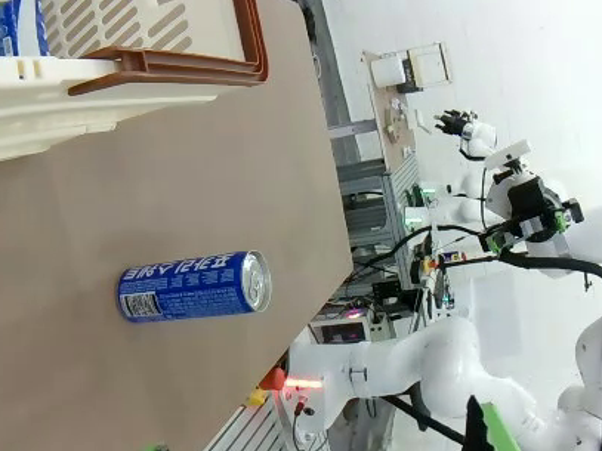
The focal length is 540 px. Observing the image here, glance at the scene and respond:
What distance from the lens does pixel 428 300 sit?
9.599ft

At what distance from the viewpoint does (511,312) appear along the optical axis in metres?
2.856

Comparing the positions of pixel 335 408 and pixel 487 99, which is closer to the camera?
pixel 335 408

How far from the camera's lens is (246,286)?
1.415 ft

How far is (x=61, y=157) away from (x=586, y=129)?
453.1cm

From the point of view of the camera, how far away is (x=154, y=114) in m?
0.559

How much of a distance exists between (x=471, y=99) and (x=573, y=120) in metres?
0.896

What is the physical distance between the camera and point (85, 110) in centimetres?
25.7

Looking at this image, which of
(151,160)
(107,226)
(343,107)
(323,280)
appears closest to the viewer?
(107,226)

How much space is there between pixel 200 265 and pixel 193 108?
264 mm

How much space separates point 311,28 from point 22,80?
467.3 cm

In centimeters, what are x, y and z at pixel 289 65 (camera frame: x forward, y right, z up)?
(97.9, -2.1, 30.0)

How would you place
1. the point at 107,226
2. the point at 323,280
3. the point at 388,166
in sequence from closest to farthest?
the point at 107,226 < the point at 323,280 < the point at 388,166

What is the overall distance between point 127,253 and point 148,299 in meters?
0.059

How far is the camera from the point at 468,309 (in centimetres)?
292.4

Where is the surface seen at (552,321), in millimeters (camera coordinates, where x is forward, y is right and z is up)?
(4454, 2288, -825)

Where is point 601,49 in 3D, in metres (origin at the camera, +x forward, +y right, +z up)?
(3.839, 2.482, 1.522)

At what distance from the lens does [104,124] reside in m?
0.348

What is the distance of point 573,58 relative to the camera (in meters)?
3.948

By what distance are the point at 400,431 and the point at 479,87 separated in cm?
312.9

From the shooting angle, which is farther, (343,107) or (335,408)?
(343,107)

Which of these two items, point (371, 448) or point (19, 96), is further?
point (371, 448)

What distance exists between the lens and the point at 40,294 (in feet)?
1.240
